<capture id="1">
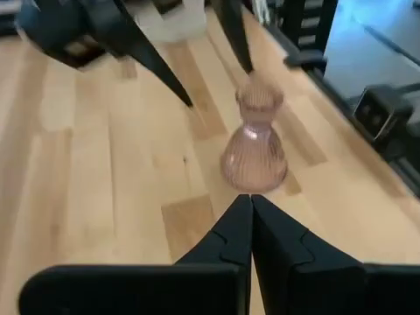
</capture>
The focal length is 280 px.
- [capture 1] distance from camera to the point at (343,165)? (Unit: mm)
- Along the camera's viewing axis, the point at (343,165) is 298 millimeters out.
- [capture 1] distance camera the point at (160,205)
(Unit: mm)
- Measured from the camera, the point at (160,205) is 284 millimeters away.
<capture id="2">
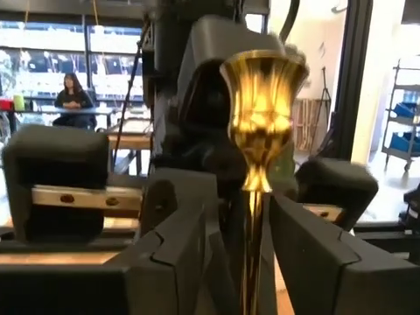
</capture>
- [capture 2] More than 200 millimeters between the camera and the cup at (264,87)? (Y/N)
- N.
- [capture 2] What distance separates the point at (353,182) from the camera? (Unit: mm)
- Looking through the camera, the point at (353,182) is about 165 millimeters away.
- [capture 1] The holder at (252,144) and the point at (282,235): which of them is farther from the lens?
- Between the holder at (252,144) and the point at (282,235), the one lying at greater depth is the holder at (252,144).
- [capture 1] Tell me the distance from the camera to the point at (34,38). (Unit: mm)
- The point at (34,38) sits 200 millimeters from the camera.
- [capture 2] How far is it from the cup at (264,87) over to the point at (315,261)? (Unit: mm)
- Measured in 3D, the distance from the cup at (264,87) to the point at (315,261) is 53 millimeters.
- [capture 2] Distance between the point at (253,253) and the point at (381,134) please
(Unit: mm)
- The segment joining the point at (253,253) and the point at (381,134) has a length of 5454 millimeters.
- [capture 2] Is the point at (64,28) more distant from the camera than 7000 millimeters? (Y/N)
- N.
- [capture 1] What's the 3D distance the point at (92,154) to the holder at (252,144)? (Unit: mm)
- The vector from the point at (92,154) to the holder at (252,144) has a length of 189 millimeters.
